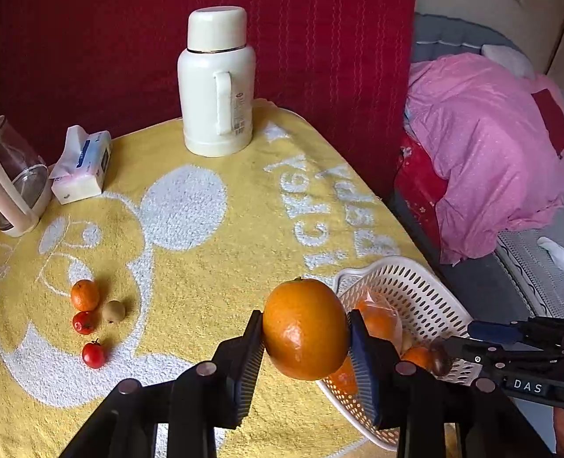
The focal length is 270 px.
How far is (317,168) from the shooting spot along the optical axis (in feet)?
1.447

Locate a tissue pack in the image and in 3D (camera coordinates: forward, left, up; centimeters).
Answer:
[82,169], at (34.5, 32.7, 10.3)

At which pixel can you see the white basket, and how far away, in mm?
[378, 263], 258 mm

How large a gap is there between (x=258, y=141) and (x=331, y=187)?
0.542 feet

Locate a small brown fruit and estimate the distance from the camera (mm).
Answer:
(114, 311), 254 mm

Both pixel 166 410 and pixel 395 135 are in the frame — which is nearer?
pixel 166 410

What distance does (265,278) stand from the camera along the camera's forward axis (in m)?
0.318

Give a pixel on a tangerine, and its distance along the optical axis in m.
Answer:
[85,295], 0.252 m

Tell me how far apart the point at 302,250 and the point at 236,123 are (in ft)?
0.764

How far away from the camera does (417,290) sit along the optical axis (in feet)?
0.884

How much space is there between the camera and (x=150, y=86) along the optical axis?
71.1 cm

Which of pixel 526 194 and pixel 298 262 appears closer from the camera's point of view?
pixel 298 262

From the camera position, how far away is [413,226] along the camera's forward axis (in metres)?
1.244

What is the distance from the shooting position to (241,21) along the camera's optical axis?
30.0 cm

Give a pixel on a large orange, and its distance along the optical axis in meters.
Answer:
(303, 332), 0.096 meters

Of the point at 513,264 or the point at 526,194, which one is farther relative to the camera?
the point at 513,264

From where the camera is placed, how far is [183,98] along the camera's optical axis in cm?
37.5

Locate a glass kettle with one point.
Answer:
(4, 182)

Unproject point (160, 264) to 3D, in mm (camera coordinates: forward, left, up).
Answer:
(316, 154, -42)

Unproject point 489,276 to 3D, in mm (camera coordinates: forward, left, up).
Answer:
(885, -871, -185)

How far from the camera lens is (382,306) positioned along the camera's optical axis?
24.8 cm

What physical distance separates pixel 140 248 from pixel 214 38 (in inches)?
11.91

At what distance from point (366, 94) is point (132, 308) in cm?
108.2
